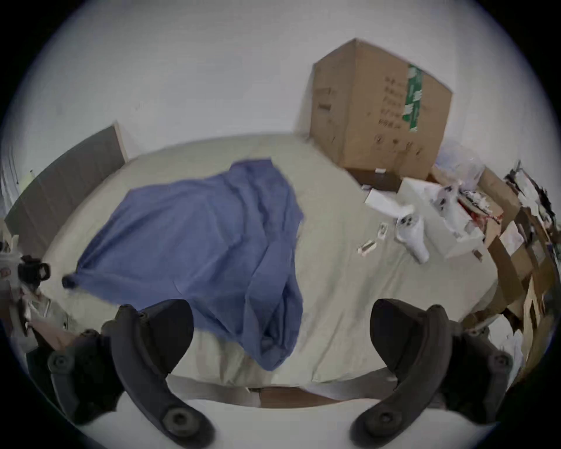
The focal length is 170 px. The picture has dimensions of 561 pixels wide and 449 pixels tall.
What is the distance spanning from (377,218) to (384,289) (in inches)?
7.93

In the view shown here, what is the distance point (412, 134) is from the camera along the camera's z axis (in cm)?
46.5

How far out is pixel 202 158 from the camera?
2.219 feet

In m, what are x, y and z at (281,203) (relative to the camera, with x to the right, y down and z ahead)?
(0.003, -0.054, 0.409)

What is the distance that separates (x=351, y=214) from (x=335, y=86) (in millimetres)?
551

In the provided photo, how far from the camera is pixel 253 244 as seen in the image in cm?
30.6

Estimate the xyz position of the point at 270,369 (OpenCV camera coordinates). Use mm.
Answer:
(-13, 188, 162)

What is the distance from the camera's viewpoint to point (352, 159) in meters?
0.573

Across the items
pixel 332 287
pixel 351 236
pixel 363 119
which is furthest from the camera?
pixel 363 119

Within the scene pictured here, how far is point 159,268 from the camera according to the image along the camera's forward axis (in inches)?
10.36

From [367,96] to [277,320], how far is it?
2.191 feet

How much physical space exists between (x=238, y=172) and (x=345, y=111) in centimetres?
43.6

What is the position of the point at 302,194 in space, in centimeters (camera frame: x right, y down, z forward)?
(6.0, -8.3, 44.6)

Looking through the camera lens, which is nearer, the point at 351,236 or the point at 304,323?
the point at 304,323

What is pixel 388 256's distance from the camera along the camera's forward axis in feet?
0.967

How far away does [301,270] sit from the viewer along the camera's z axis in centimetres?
27.9

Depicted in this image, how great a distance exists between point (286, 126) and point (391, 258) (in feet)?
3.424

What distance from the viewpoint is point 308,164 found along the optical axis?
0.602 meters

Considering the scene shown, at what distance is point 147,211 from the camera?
37.9cm

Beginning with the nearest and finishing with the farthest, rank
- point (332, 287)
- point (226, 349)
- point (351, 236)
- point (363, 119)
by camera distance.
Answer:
point (226, 349) < point (332, 287) < point (351, 236) < point (363, 119)

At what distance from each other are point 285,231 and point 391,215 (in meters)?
0.299

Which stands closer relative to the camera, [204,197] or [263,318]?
[263,318]

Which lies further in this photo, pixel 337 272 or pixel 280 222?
pixel 280 222
